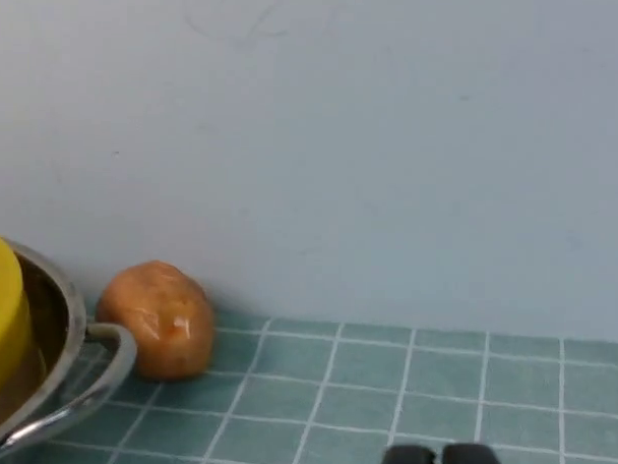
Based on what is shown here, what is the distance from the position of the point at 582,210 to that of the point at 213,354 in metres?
0.240

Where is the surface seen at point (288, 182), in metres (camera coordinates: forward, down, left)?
(0.567, -0.030, 0.012)

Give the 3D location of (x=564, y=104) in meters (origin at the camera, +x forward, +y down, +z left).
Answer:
(0.499, -0.070, -0.140)

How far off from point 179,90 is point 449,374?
0.232 meters

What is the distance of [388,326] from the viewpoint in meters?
0.597

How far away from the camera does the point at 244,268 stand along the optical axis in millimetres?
603

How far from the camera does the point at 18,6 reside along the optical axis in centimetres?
55.2

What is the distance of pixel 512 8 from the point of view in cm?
48.2

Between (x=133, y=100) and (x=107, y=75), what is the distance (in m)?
0.020

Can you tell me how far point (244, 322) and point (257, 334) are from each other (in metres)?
0.017

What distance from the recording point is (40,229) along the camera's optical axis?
62.4 cm

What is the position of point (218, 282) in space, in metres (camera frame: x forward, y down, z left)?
(0.612, 0.033, 0.059)

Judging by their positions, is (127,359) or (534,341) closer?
(127,359)

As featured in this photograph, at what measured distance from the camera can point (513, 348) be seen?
1.856 ft

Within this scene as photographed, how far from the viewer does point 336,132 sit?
1.784 ft

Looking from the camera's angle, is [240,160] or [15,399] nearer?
[15,399]

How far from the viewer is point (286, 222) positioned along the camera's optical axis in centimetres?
58.0

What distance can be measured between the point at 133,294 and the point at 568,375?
0.261 m

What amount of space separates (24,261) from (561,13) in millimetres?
324

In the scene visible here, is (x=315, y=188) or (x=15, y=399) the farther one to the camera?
(x=315, y=188)

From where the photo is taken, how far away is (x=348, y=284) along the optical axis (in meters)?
0.591
